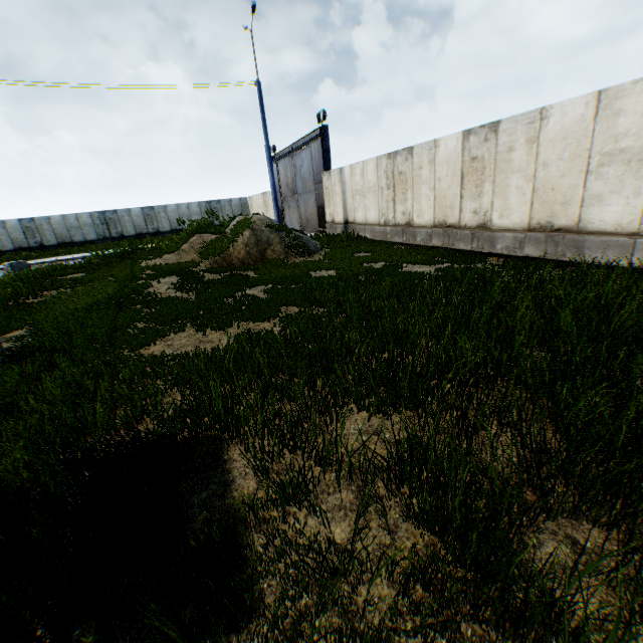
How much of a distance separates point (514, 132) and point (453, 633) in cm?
1063

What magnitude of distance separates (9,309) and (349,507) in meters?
10.6

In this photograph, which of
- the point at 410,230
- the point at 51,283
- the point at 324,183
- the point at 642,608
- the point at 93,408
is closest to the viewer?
the point at 642,608

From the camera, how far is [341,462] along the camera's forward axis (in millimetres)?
2670

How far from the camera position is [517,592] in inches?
70.7

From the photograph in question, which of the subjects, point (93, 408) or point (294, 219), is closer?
point (93, 408)

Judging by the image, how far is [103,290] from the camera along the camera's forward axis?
8.88m

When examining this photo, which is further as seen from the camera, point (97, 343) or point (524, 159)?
point (524, 159)

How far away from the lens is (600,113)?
272 inches

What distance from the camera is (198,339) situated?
6.02m

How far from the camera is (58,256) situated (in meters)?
25.8

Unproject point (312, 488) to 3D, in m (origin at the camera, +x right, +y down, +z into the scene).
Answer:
(-0.07, 1.31, 2.52)

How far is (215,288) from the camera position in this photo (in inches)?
331

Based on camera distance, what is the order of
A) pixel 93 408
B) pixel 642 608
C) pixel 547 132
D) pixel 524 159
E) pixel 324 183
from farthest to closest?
1. pixel 324 183
2. pixel 524 159
3. pixel 547 132
4. pixel 93 408
5. pixel 642 608

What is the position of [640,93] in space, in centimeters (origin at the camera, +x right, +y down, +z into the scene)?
(622, -444, 627)

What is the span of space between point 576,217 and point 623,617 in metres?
8.66

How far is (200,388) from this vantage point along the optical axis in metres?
3.65

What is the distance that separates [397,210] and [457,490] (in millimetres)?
13069

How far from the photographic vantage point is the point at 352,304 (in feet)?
21.4

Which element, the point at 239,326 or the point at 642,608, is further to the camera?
the point at 239,326

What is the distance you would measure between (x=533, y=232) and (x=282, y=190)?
22612 millimetres

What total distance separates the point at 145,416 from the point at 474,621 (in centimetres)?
369

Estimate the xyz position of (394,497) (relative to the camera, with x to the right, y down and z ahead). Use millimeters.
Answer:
(568, 1374, 2506)
